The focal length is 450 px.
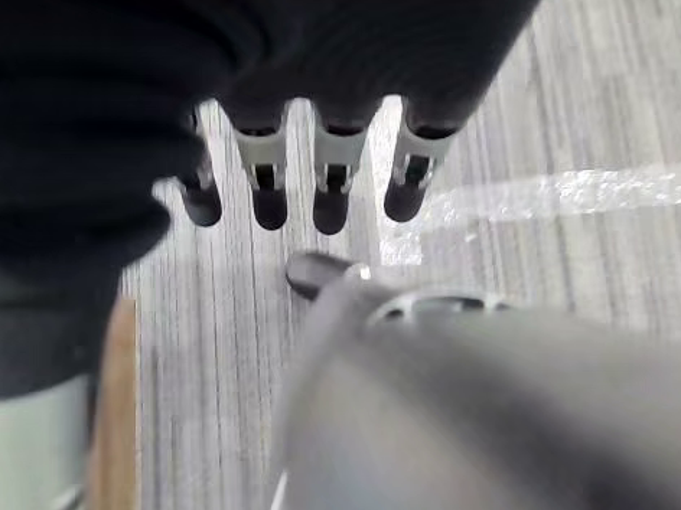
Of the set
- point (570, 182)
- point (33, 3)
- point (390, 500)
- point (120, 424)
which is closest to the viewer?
point (33, 3)

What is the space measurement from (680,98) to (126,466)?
836 mm

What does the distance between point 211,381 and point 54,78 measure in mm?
636

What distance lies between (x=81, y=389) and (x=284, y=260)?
1.906 ft

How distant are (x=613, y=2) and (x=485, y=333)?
0.747 meters

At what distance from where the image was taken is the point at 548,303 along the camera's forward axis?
2.024ft

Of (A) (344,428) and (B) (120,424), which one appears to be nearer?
(A) (344,428)

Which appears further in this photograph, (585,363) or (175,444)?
(175,444)

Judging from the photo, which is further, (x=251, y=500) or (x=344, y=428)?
(x=251, y=500)

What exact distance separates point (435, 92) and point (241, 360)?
23.13 inches

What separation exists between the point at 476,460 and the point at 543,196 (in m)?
0.588

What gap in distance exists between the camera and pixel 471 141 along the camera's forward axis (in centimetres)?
67.8

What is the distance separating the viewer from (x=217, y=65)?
6.2 cm

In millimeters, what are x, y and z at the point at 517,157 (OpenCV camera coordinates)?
(232, -127, 664)

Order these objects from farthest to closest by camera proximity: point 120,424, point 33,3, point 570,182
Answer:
point 570,182
point 120,424
point 33,3

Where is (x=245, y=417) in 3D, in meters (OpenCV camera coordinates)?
(-0.133, 0.230, 0.617)

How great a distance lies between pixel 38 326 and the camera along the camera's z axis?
5.7 cm

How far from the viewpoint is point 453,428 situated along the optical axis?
12.2cm

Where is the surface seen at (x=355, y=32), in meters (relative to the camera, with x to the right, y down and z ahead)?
(0.002, -0.034, 0.075)

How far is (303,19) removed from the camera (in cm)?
6.9

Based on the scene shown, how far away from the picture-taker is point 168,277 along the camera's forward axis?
2.196 feet

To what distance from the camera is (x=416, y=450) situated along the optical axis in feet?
0.407

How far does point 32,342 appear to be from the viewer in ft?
0.186
